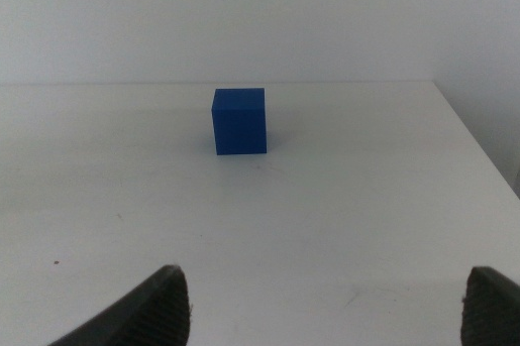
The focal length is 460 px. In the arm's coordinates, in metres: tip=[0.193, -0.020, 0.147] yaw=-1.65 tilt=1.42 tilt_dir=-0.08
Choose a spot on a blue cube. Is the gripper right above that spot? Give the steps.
Blue cube: at (240, 121)
Where the gripper would land: below the image
Gap right in the image ≈ -0.067 m
Gap up in the image ≈ 0.331 m
Image right, in the arm's axes = (cos(yaw), sin(yaw)) = (cos(-1.65), sin(-1.65)) = (-0.079, -0.997)
Image up, in the arm's axes = (-sin(yaw), cos(yaw)) = (0.997, -0.079)
Move = gap right * image right + gap up * image up = -0.067 * (-0.079, -0.997) + 0.331 * (0.997, -0.079) = (0.335, 0.041) m
New position = tip + move = (0.193, -0.020) + (0.335, 0.041) = (0.528, 0.021) m
Length of the move = sqrt(0.335^2 + 0.041^2) = 0.337 m
Lined up (within 0.02 m)? 0.337 >= 0.02, so no
